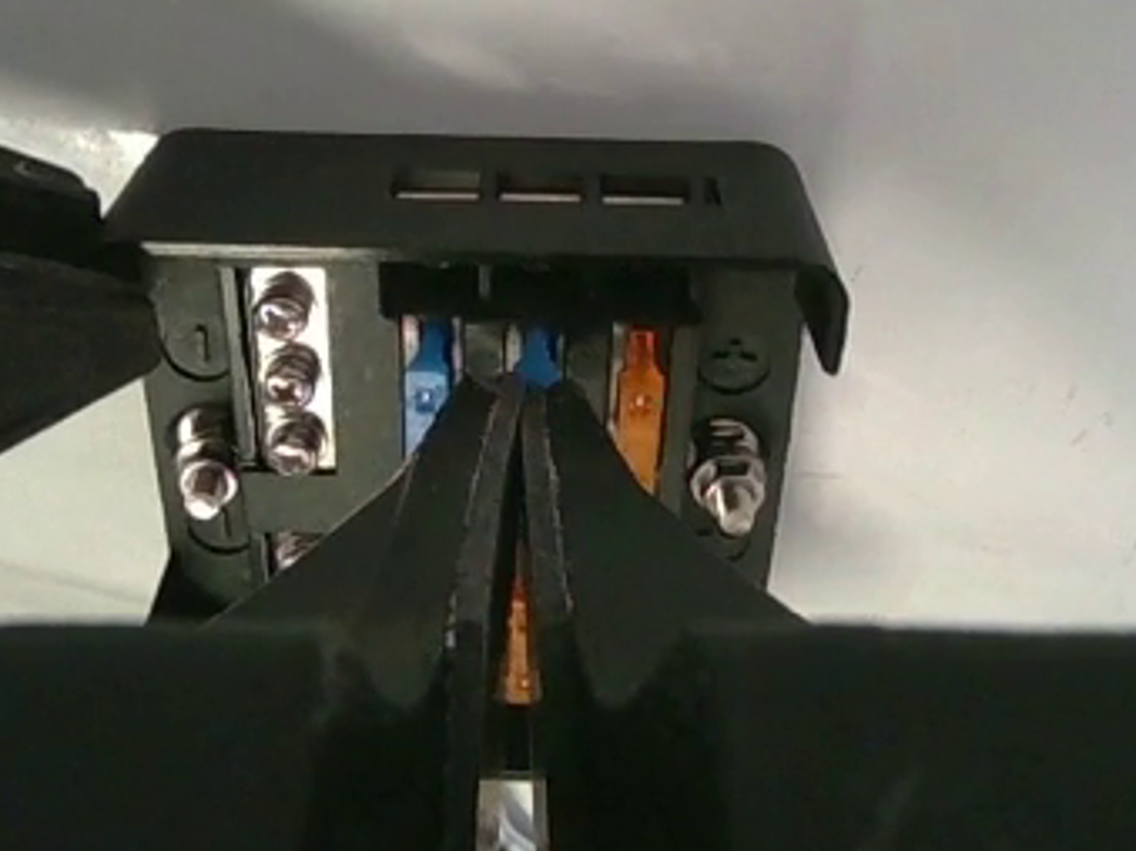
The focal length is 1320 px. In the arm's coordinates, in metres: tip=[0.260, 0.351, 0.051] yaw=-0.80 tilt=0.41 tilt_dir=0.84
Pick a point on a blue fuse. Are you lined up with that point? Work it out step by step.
Blue fuse: at (537, 346)
Where the gripper would land: (497, 366)
Offset right in the image ~ 0.005 m
Offset up in the image ~ 0.002 m
Image right, in the arm's axes = (cos(yaw), sin(yaw)) = (cos(-0.80), sin(-0.80)) = (0.697, -0.717)
Image up, in the arm's axes = (-sin(yaw), cos(yaw)) = (0.717, 0.697)
Move = offset right * image right + offset up * image up = 0.005 * (0.697, -0.717) + 0.002 * (0.717, 0.697) = (0.005, -0.002) m
New position = tip + move = (0.260, 0.351) + (0.005, -0.002) = (0.265, 0.349) m
Distance to move = sqrt(0.005**2 + (-0.002)**2) = 0.005 m
Lined up (within 0.02 m)? 0.005 < 0.02, so yes
